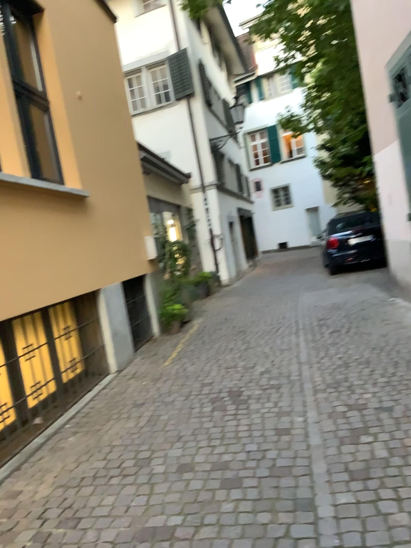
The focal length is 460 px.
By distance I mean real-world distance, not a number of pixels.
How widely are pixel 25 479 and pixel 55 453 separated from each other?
1.12 ft

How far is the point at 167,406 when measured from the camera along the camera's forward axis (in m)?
3.93

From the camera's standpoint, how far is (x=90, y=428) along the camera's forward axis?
3678 mm

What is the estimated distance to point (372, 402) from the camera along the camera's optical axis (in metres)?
3.34

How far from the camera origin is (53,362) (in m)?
4.18

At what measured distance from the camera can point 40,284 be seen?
13.1 feet

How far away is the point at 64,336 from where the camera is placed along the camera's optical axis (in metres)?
4.37

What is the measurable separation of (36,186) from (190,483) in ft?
9.48

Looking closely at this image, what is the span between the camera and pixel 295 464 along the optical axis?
266cm

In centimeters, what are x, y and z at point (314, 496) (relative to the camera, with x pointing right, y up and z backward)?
(56, -116, -233)

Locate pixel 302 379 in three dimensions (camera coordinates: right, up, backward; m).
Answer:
(0.88, -1.00, -4.13)

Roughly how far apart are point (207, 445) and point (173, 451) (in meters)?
0.23

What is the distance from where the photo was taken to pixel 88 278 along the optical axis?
16.3 feet

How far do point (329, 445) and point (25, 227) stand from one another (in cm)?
292

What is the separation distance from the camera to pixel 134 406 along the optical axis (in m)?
4.03

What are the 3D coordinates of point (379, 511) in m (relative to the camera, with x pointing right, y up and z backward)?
(0.81, -1.13, -2.13)

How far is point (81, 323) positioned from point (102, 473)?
206cm
